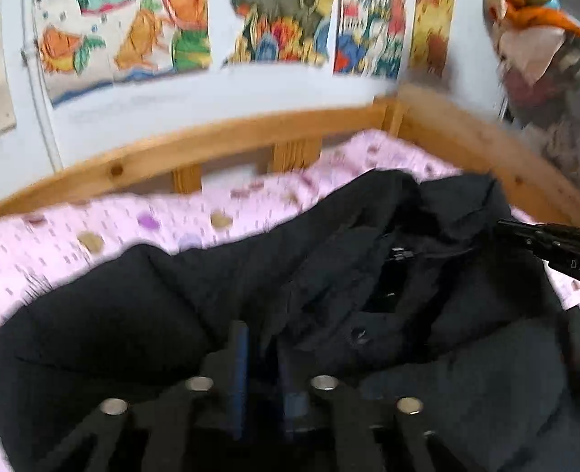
* **pixel 367,62 camera distance (cm):** 56.2
* **estimated depth of pixel 67,96 (cm):** 26.6
* **pixel 267,280/pixel 89,368 farther from lens:** pixel 267,280
* **more distant of pixel 175,37 / pixel 417,248:** pixel 175,37
* **range to pixel 208,248 (cm):** 17.7
